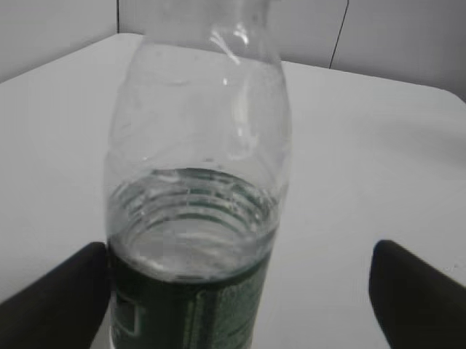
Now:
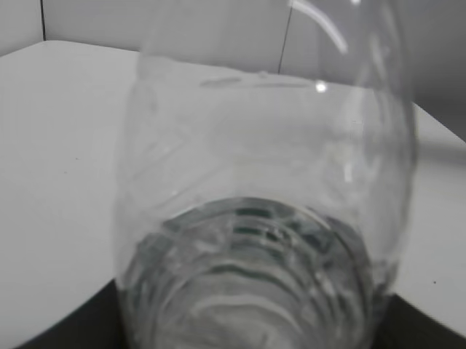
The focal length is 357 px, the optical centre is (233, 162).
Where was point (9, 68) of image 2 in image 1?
[90, 59]
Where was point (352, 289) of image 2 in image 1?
on the gripper
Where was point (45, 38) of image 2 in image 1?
[118, 32]
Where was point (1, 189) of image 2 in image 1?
[92, 160]
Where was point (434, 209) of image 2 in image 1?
[464, 207]
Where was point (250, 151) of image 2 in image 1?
[294, 143]
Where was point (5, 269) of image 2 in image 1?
[98, 220]
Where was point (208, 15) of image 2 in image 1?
[265, 13]
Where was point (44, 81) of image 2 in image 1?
[119, 72]
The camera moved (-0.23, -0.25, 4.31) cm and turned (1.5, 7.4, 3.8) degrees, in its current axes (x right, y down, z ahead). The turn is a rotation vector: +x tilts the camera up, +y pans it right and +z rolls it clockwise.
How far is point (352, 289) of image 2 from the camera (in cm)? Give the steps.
Match in image 1: it moves with the camera, so can't triangulate
Estimated depth ≈ 8.9 cm
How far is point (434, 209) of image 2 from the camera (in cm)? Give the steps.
Match in image 1: (464, 207)
Lens distortion: small
Corrected for the turn = (464, 207) rotated by (-1.5, -7.4, -3.8) degrees = (406, 200)
Parallax in x = 406 - 434 = -28 px
Pixels from centre = 406 - 233 = 173 px
Depth = (focal length * move right - pixels from centre * move ahead) / parallax = (357 * (-0.23) - 173 * 4.31) / (-28) = (-82.11 - 745.63) / (-28) = -827.74 / (-28) = 29.6 cm
